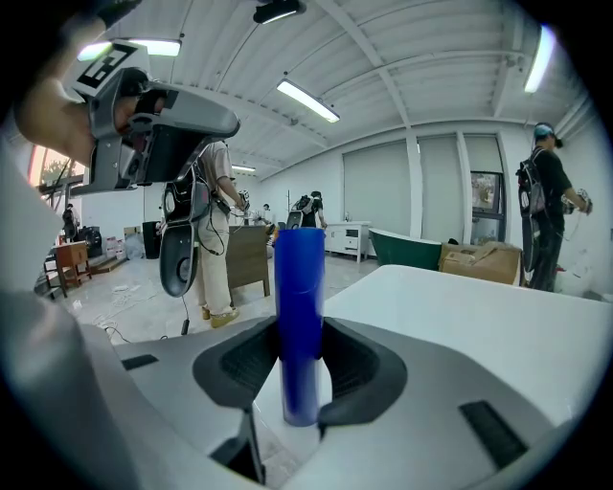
Operator: How far into the scene is the blue bottle at (298, 287), counting from the camera?
Robot: 0.3 ft.
Operator: How far into the scene is point (268, 143), counting from the camera?
Robot: 10.3 ft.
Operator: How far into the scene is point (404, 195), counting from the camera?
Robot: 8.0 ft.
Operator: How far into the scene is point (290, 199), counting from the camera?
Robot: 14.9 ft.
Operator: How far into the scene is point (410, 225), counting from the camera?
Robot: 8.1 ft.
Operator: How far into the scene is point (414, 278), counting from the camera?
Robot: 1.5 ft.
